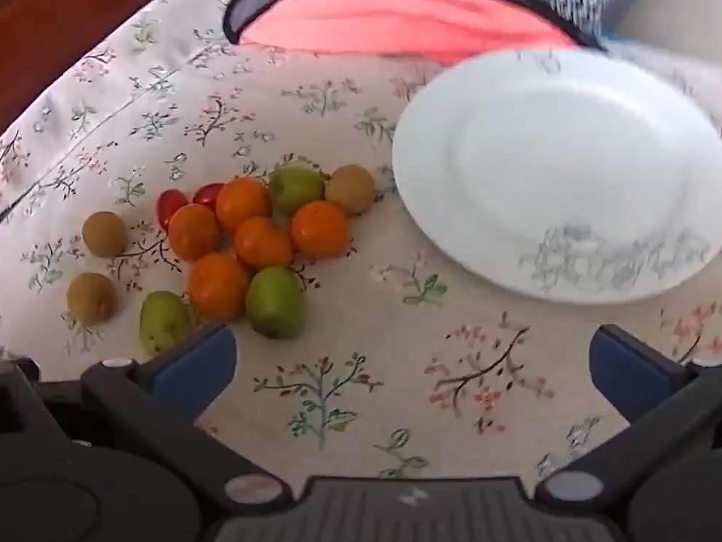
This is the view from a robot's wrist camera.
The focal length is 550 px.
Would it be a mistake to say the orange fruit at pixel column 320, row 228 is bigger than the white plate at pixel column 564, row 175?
Yes
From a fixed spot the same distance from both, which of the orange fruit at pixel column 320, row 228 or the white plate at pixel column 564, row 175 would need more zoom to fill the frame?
The orange fruit
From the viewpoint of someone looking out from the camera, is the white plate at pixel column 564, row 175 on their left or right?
Right
